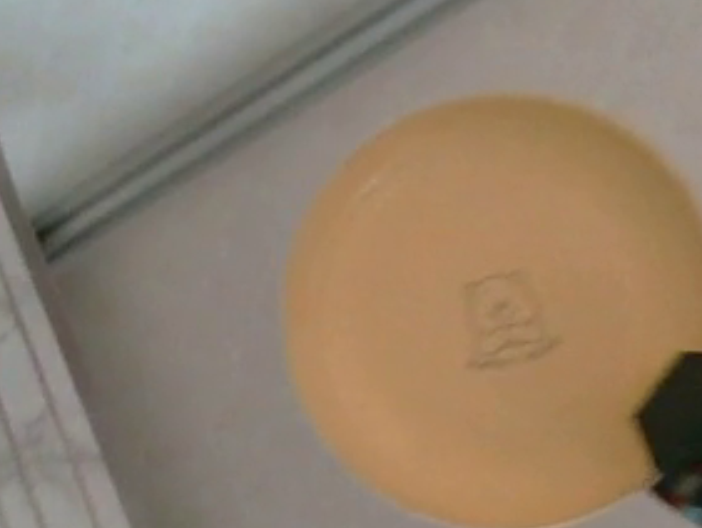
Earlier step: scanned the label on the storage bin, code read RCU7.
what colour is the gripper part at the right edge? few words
Mostly black

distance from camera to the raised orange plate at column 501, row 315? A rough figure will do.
The raised orange plate at column 501, row 315 sits about 46cm away.

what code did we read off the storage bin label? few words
RCU7

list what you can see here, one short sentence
There's a round plate, a pale surface with a grey strip along it, a marble-patterned edge at the left and a dark gripper part at the right.

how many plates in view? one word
One

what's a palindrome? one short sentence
A palindrome is a word or phrase that reads the same forwards and backwards, like "level".

